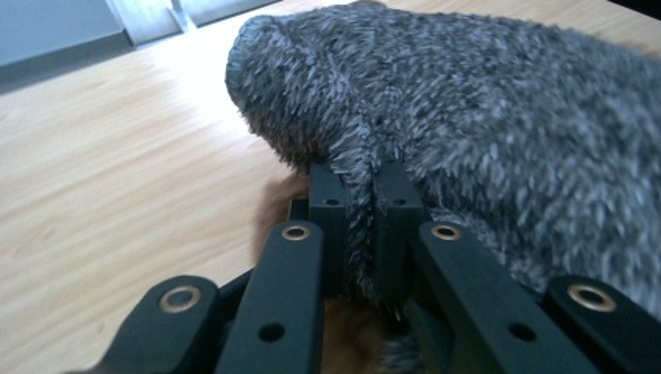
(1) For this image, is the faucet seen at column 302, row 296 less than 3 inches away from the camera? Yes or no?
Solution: Not found.
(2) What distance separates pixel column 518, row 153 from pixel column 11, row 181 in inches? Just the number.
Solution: 14.3
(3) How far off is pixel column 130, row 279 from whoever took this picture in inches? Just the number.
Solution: 8.7
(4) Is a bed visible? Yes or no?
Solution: No.
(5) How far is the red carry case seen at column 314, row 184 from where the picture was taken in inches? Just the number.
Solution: Red carry case not visible.
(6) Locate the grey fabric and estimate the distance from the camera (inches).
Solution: column 482, row 117, 5.3 inches
